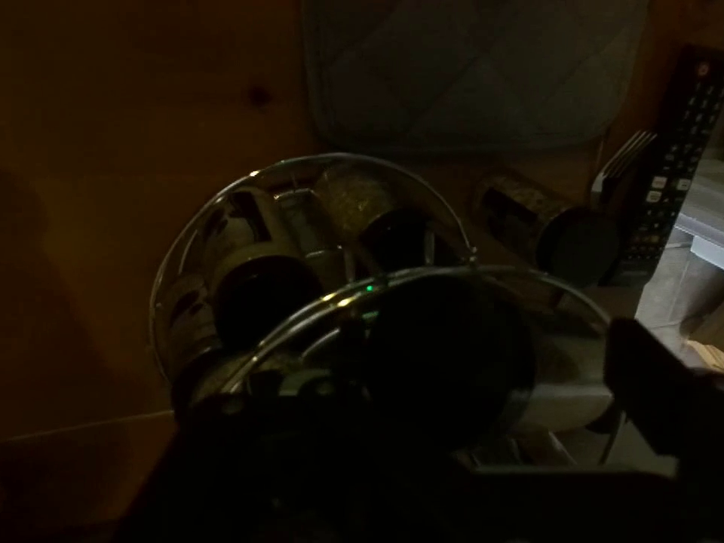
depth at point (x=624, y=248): 15.2 inches.
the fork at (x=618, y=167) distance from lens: 14.5 inches.
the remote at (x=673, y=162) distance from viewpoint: 14.1 inches.
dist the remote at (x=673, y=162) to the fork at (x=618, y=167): 1.3 inches.
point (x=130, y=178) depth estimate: 11.0 inches.
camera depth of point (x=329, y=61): 11.0 inches.
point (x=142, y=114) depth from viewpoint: 10.6 inches.
